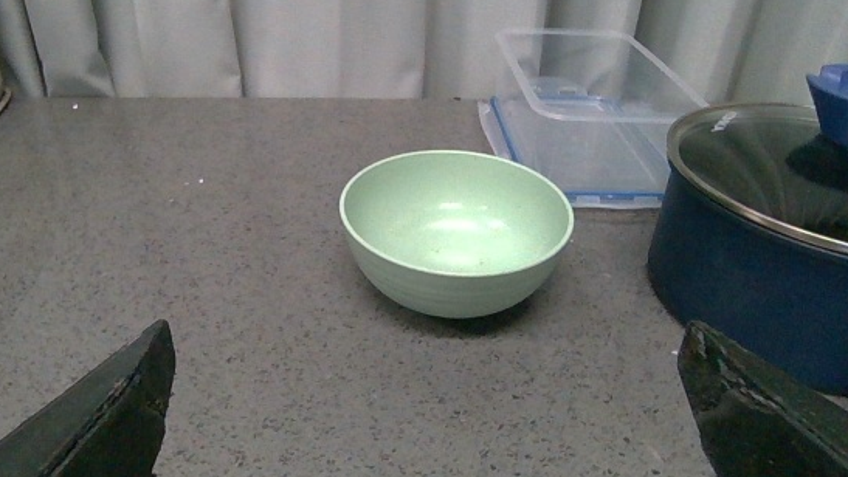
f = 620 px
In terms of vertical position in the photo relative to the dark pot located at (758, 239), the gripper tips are further down.
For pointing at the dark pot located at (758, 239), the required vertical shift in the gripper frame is down.
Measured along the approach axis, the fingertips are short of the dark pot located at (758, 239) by 0.17 m.
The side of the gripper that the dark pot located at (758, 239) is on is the right.
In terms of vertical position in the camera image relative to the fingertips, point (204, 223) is further up.
